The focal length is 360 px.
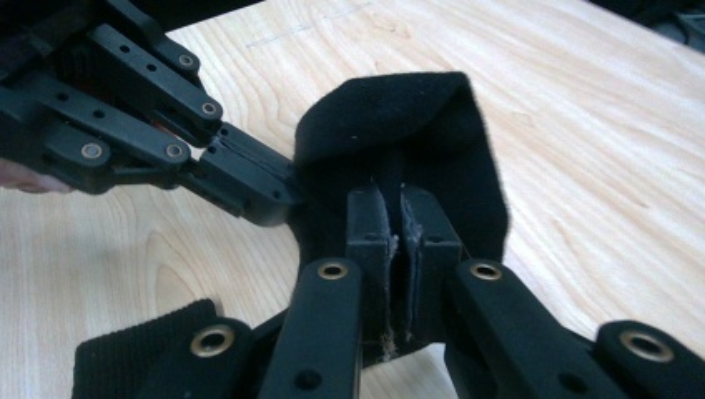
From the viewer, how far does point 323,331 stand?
54mm

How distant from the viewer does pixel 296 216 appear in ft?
0.423

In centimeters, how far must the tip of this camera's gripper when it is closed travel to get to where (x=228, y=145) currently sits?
6.3

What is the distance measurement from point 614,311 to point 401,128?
185 mm

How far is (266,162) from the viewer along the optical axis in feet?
0.442

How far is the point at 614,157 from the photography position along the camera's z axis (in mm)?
260

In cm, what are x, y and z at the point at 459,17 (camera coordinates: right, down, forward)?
(11.4, -19.2, 38.0)

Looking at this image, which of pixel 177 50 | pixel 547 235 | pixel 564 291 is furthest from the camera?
pixel 547 235

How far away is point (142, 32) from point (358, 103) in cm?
9.6

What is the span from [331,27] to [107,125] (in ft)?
1.033

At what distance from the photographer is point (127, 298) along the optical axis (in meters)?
0.213

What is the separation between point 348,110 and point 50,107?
3.62 inches

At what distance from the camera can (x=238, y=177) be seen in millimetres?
125

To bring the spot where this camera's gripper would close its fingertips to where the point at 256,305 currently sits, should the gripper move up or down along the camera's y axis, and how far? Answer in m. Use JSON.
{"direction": "down", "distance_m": 0.054}

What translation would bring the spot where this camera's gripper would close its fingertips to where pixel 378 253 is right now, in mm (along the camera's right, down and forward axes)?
(-3, 5, -37)

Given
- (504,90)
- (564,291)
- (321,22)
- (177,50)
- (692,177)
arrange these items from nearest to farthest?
(177,50)
(564,291)
(692,177)
(504,90)
(321,22)

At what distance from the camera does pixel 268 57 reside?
353mm

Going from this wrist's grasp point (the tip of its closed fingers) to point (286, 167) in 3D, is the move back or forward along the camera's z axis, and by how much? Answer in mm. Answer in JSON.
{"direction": "forward", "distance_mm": 24}

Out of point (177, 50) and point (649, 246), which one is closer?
point (177, 50)

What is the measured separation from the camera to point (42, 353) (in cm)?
19.6

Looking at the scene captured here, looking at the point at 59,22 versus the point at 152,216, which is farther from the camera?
the point at 152,216

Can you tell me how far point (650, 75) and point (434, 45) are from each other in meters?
0.188

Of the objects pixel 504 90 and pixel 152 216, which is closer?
pixel 152 216

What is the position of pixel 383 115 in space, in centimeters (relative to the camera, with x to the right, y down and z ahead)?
(0.8, -2.1, 9.1)

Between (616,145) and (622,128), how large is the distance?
2.2 centimetres

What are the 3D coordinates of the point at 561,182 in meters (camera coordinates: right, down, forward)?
(0.145, -0.012, 0.248)

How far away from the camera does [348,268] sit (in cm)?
7.0
